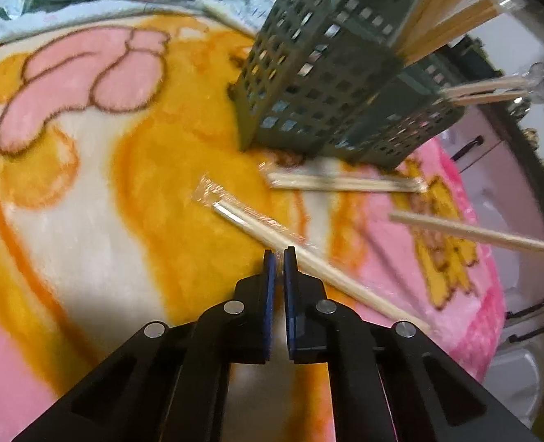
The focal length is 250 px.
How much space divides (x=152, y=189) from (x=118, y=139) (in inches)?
1.64

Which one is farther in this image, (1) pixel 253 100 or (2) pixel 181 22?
(2) pixel 181 22

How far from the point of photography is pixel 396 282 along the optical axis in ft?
0.588

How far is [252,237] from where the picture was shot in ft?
0.460

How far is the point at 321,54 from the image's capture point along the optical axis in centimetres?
10.7

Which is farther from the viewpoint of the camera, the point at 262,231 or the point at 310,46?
the point at 262,231

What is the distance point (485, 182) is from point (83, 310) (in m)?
0.647

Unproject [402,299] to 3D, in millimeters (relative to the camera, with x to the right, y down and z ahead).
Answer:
(101, 64, 174)

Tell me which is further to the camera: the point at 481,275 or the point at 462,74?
the point at 462,74

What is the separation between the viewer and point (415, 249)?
0.211 metres

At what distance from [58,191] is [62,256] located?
0.035m

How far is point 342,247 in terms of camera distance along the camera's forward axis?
6.63 inches

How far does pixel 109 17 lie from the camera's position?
16.0 cm

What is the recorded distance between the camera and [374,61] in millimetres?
114

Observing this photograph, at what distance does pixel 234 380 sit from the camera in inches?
4.01

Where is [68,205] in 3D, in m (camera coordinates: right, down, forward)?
(-0.103, -0.005, 0.097)

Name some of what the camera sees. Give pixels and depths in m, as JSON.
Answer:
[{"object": "cartoon blanket", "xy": [70, 184], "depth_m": 0.101}]

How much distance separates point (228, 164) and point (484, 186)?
1.821ft
